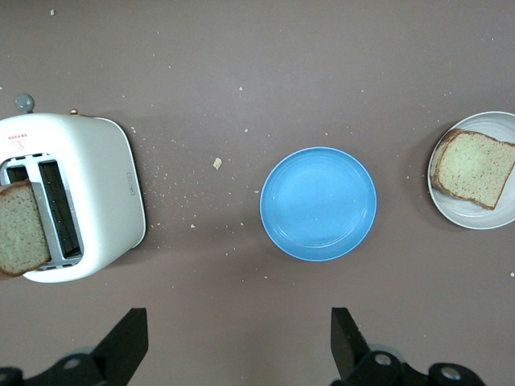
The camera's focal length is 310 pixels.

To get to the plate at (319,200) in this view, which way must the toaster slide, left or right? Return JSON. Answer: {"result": "right"}
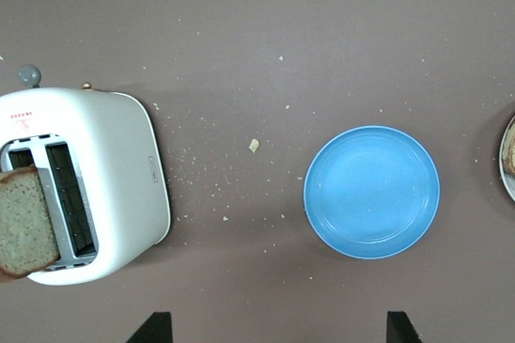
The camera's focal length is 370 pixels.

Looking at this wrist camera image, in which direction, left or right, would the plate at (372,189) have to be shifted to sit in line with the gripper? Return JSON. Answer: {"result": "left"}
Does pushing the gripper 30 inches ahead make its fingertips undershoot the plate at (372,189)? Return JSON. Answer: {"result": false}
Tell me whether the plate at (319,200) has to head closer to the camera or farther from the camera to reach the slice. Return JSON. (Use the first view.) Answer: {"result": "closer"}
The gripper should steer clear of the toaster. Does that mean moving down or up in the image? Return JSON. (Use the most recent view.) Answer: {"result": "down"}
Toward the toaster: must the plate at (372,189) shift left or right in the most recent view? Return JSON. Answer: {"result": "left"}
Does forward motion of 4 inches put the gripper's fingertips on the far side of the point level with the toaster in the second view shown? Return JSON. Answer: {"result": false}
